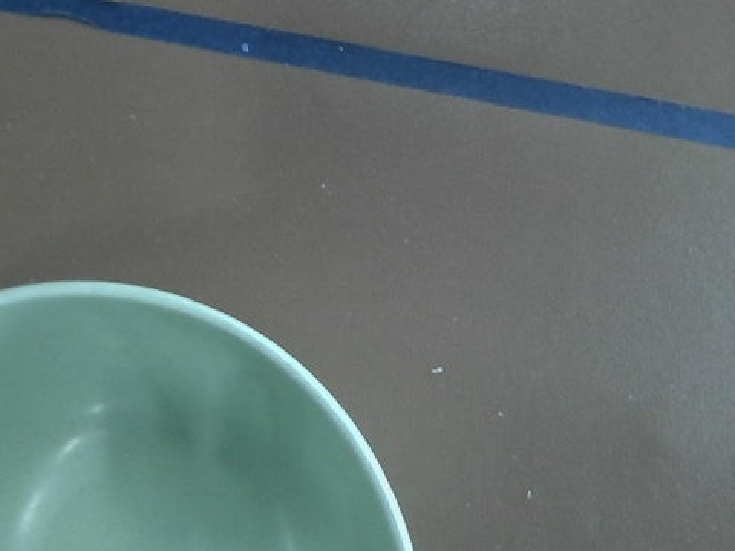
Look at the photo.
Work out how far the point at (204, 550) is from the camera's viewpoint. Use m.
0.182 m or so.

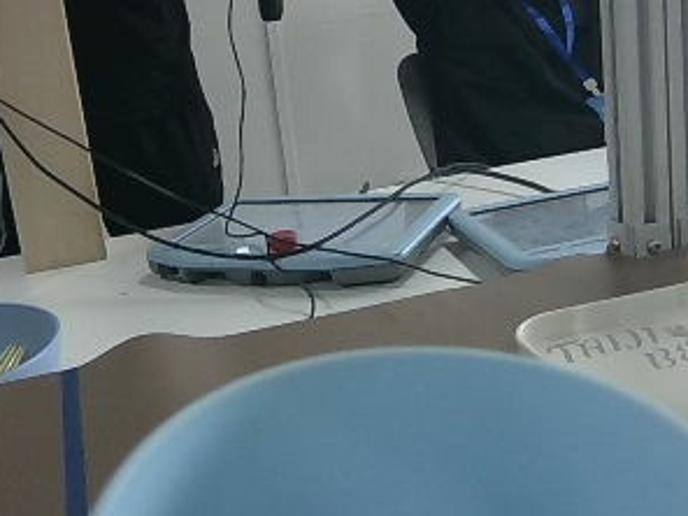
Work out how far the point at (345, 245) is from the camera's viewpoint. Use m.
1.086 m or so.

